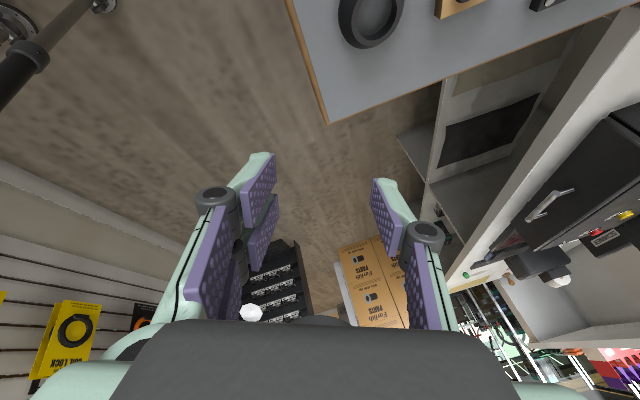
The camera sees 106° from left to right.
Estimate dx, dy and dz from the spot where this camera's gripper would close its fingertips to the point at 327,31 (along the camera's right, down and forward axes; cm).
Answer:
(0.4, -12.8, 4.8)

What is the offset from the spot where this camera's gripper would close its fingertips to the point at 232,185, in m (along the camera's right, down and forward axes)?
(-0.038, -0.008, -0.032)

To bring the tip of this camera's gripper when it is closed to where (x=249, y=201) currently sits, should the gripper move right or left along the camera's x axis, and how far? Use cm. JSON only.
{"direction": "left", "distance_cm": 3.0}

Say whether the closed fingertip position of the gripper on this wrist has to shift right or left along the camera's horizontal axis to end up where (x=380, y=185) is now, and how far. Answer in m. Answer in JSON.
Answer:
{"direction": "right", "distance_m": 0.031}

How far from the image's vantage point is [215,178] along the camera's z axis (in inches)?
52.84

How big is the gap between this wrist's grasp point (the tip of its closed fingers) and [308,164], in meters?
1.316

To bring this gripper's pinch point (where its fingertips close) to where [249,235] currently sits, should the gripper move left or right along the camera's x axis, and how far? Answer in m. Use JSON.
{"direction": "left", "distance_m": 0.036}

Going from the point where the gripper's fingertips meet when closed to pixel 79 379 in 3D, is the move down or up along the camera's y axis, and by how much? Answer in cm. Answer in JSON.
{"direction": "down", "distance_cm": 2.4}

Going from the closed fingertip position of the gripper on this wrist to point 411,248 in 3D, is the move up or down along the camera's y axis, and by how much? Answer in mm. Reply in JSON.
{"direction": "down", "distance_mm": 17}

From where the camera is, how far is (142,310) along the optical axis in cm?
118.4

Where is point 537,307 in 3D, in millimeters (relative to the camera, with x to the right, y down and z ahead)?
(1396, 690, 1556)

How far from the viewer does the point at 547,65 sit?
773 mm

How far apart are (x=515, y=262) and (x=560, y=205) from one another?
25.77 inches

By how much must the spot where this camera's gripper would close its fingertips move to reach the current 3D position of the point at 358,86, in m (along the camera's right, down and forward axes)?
(0.034, -0.107, 0.091)

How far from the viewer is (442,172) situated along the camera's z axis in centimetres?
113.6

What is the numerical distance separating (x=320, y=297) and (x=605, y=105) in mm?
4210

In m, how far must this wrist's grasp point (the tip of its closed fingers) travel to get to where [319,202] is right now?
1.650

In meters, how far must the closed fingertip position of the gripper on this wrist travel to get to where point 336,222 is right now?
1.978

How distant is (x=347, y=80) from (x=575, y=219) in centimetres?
56.5

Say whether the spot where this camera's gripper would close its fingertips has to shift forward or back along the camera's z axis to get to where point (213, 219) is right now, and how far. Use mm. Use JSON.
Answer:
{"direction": "back", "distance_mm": 54}
